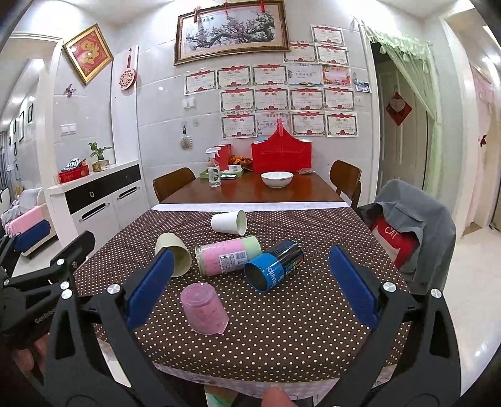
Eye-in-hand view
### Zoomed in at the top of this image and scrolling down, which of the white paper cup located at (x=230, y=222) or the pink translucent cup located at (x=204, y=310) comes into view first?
The white paper cup.

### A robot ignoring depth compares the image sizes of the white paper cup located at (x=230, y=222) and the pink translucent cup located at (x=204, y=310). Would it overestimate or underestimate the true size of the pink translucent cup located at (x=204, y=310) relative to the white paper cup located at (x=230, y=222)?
Overestimate.

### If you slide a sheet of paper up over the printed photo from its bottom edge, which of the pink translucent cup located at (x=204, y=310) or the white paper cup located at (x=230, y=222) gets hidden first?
The pink translucent cup.

